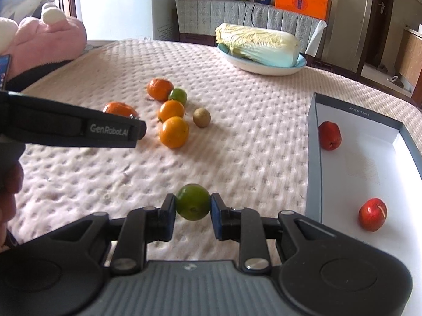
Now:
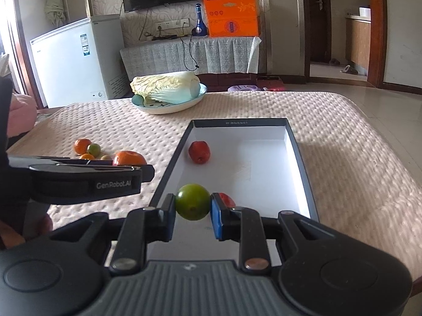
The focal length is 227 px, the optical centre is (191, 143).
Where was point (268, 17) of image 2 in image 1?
[335, 5]
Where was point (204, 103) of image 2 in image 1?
[301, 75]
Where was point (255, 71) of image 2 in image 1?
[313, 55]
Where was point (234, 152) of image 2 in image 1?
[356, 144]
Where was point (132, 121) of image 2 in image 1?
[218, 72]
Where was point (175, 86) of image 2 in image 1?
[278, 46]
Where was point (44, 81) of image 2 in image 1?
[86, 16]
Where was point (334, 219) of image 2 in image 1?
out of view
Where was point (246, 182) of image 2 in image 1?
[376, 186]
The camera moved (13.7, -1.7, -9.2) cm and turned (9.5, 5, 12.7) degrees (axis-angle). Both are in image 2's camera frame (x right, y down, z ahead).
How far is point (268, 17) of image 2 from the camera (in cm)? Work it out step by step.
Match in image 1: (335, 5)
Lens distortion: too large to triangulate
Depth by eye ≈ 176.5 cm
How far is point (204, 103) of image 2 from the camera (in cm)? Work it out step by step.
Match in image 1: (301, 75)
Lens distortion: too large to triangulate
Depth by eye ≈ 56.8 cm
